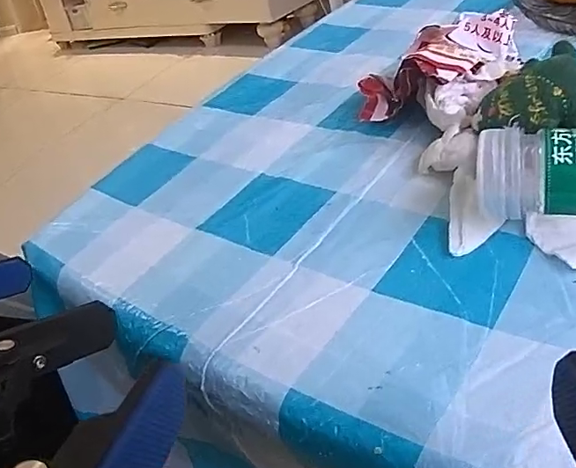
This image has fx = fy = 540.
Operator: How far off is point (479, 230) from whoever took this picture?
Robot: 9.0 inches or so.
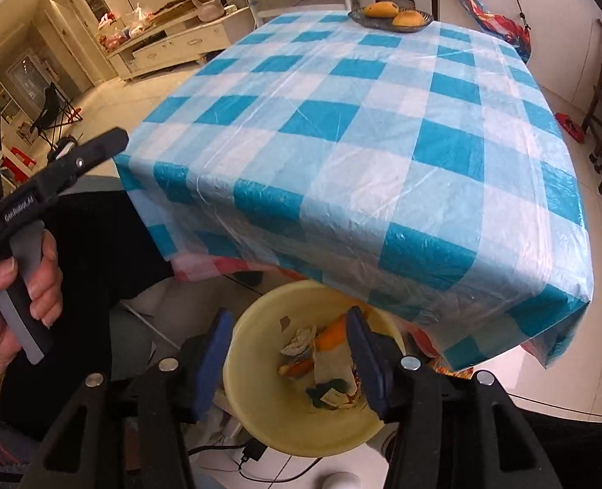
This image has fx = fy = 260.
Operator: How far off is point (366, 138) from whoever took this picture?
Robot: 7.3 inches or so.
